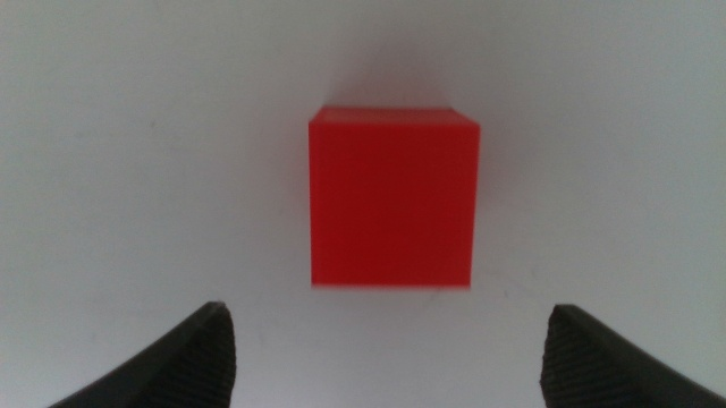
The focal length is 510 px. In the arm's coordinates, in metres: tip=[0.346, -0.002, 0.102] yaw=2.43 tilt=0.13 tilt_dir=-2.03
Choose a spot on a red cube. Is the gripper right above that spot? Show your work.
Red cube: pixel (393, 195)
Spot straight below the gripper: (389, 280)
Offset right in the image ≈ 0.001 m
Offset up in the image ≈ 0.027 m
Image right, in the arm's axes = (cos(yaw), sin(yaw)) = (cos(2.43), sin(2.43)) = (-0.757, 0.653)
Image up, in the arm's axes = (-sin(yaw), cos(yaw)) = (-0.653, -0.757)
Move = offset right × image right + offset up × image up = 0.001 × (-0.757, 0.653) + 0.027 × (-0.653, -0.757) = (-0.018, -0.020) m
New position = tip + move = (0.346, -0.002) + (-0.018, -0.020) = (0.328, -0.022) m
Distance to move = √((-0.018)² + (-0.020)²) = 0.027 m
Lined up (within 0.02 m)? 0.027 ≥ 0.02, so no
